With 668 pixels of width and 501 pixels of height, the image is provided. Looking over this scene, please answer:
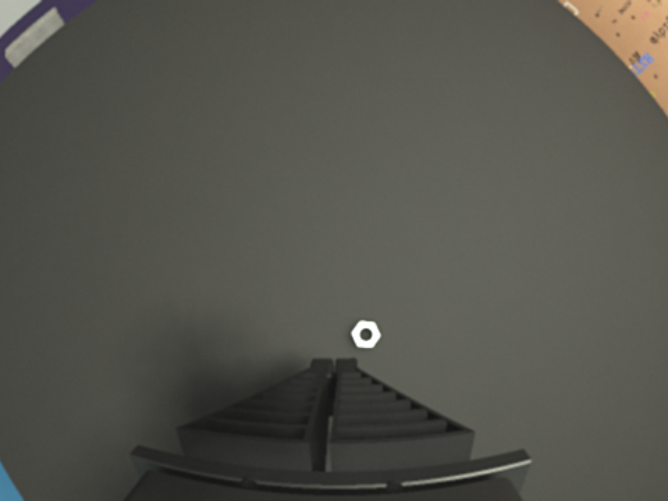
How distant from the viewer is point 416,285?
0.228 metres

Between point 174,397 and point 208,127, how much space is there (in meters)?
0.220

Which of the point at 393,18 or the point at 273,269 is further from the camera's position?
the point at 393,18

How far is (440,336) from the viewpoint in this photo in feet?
0.721

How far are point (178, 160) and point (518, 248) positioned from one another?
296 millimetres

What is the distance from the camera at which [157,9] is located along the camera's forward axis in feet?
0.976

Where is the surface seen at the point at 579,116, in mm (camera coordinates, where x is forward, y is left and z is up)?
(290, -302, 168)

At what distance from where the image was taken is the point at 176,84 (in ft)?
0.864

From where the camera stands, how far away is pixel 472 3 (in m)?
0.330

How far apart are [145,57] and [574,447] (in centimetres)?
59.5

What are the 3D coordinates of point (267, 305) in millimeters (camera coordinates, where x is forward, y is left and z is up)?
(219, 46, -38)

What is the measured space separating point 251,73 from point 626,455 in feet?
1.863

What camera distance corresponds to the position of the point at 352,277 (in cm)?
22.7

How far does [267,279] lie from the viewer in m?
0.223

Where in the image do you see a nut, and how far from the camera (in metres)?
[372, 338], 0.209 metres

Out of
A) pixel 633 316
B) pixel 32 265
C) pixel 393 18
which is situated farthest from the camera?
pixel 393 18

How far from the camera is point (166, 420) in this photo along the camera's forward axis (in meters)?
0.193

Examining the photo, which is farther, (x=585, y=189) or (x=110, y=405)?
(x=585, y=189)
